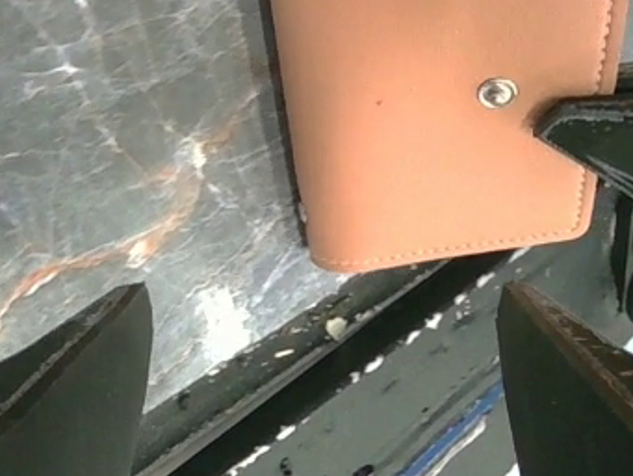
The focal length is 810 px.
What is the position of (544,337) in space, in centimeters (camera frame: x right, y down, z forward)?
(3.4, 1.5, 11.8)

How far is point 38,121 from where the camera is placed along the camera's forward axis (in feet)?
0.524

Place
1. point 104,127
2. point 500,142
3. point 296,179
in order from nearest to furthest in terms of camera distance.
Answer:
point 104,127 < point 500,142 < point 296,179

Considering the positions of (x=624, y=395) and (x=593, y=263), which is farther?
(x=593, y=263)

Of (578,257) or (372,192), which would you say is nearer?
(372,192)

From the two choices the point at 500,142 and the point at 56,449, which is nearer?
the point at 56,449

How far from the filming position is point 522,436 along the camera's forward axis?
13.3 cm

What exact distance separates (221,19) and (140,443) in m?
0.120

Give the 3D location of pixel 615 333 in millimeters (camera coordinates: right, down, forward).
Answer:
(161, 51, 431)

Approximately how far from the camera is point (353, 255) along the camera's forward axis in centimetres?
21.7

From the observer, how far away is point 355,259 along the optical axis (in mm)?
217

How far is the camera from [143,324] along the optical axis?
0.469 feet

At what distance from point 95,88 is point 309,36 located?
1.94 inches

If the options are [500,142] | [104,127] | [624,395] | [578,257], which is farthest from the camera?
[578,257]

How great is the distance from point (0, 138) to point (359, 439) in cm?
16.9

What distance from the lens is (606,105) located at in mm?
176

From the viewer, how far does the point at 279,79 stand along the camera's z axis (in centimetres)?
20.3

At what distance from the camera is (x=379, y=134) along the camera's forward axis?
0.193 meters

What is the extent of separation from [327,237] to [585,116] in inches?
2.91

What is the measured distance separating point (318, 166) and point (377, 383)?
4.00 inches

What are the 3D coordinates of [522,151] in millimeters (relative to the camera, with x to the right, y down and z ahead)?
(50, -21, 194)

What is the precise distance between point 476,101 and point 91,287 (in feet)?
0.319

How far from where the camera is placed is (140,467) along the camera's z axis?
0.761 ft
